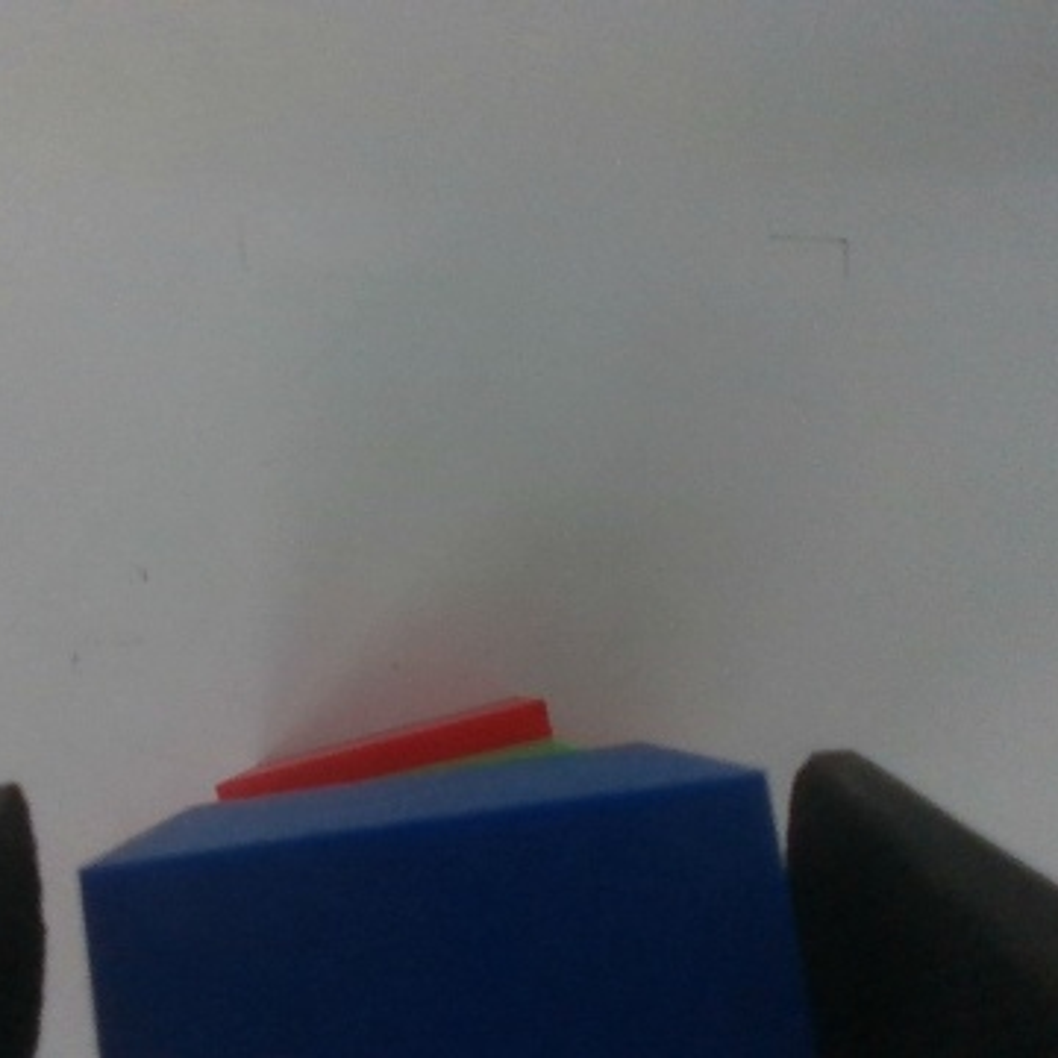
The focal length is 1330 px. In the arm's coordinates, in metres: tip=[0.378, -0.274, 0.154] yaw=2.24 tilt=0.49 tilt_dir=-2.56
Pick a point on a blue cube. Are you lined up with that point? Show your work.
Blue cube: at (433, 912)
Going straight down, the gripper lands at: (431, 875)
Offset right in the picture: about -0.001 m
Offset up in the picture: about 0.001 m
Picture right, in the arm's axes = (cos(yaw), sin(yaw)) = (cos(2.24), sin(2.24)) = (-0.620, 0.784)
Picture up, in the arm's axes = (-sin(yaw), cos(yaw)) = (-0.784, -0.620)
Move = offset right * picture right + offset up * picture up = -0.001 * (-0.620, 0.784) + 0.001 * (-0.784, -0.620) = (0.000, -0.001) m
Target = tip + move = (0.378, -0.274) + (0.000, -0.001) = (0.378, -0.275) m
Length of the move = sqrt(0.000^2 + (-0.001)^2) = 0.001 m
Lined up (within 0.02 m)? 0.001 < 0.02, so yes
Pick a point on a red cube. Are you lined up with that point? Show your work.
Red cube: at (389, 747)
Going straight down, the gripper lands at: (431, 875)
Offset right in the picture: about 0.001 m
Offset up in the picture: about 0.007 m
Picture right, in the arm's axes = (cos(yaw), sin(yaw)) = (cos(2.24), sin(2.24)) = (-0.620, 0.784)
Picture up, in the arm's axes = (-sin(yaw), cos(yaw)) = (-0.784, -0.620)
Move = offset right * picture right + offset up * picture up = 0.001 * (-0.620, 0.784) + 0.007 * (-0.784, -0.620) = (-0.006, -0.004) m
Target = tip + move = (0.378, -0.274) + (-0.006, -0.004) = (0.372, -0.278) m
Length of the move = sqrt((-0.006)^2 + (-0.004)^2) = 0.007 m
Lined up (within 0.02 m)? 0.007 < 0.02, so yes
